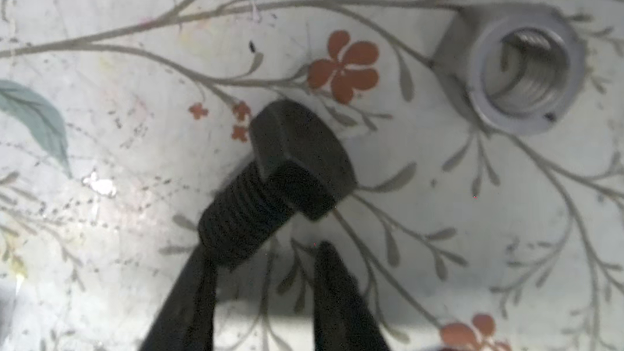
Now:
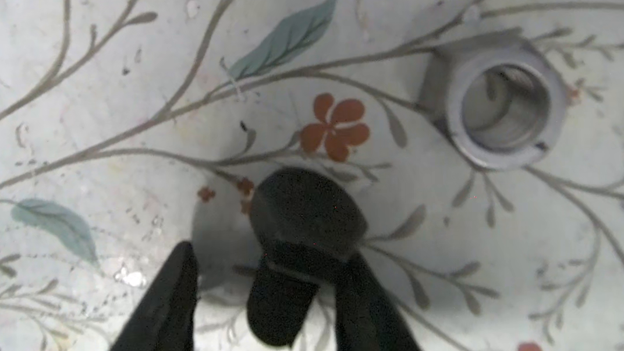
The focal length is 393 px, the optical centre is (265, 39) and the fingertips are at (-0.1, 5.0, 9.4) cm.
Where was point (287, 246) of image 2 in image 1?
[291, 168]
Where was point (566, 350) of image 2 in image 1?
[516, 326]
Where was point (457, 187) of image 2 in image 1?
[451, 151]
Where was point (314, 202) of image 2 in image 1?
[315, 137]
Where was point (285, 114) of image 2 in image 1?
[297, 44]
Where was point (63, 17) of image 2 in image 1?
out of view
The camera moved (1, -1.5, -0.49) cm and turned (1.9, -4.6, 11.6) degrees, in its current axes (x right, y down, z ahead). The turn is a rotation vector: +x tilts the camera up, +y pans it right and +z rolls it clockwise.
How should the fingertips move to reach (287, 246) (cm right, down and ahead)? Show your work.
Same point in image 1: (291, 168)
Lens distortion: small
With the camera's turn undone = (291, 168) rotated by (-1.9, 4.6, -11.6) degrees = (351, 173)
Shift in y = 173 - 246 = -73 px
Pixels from centre = 173 - 39 = 134 px
Depth = (focal length * move down - pixels from centre * move ahead) / shift = (393 * (-1.5) - 134 * (-0.49)) / (-73) = (-589.5 - (-65.66)) / (-73) = -523.84 / (-73) = 7.2 cm
Right of the camera: about 0.4 cm
Down from the camera: about 3.6 cm
Offset = (right, down, depth) - fingertips = (0.4, 3.6, 7.2) - (-0.1, 5.0, 9.4) = (0.5, -1.4, -2.2) cm
Between the fingers? no
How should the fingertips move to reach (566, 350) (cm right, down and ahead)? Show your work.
Same point in image 1: (516, 326)
Lens distortion: small
With the camera's turn undone = (516, 326) rotated by (-1.9, 4.6, -11.6) degrees = (630, 301)
Shift in x = 630 - 566 = 64 px
Pixels from centre = 630 - 265 = 365 px
Depth = (focal length * move right - pixels from centre * move ahead) / shift = (393 * 1 - 365 * (-0.49)) / 64 = (393 - (-178.85)) / 64 = 571.85 / 64 = 8.9 cm
Right of the camera: about 6.9 cm
Down from the camera: about 6.6 cm
Offset = (right, down, depth) - fingertips = (6.9, 6.6, 8.9) - (-0.1, 5.0, 9.4) = (7.0, 1.6, -0.5) cm
Between the fingers? no
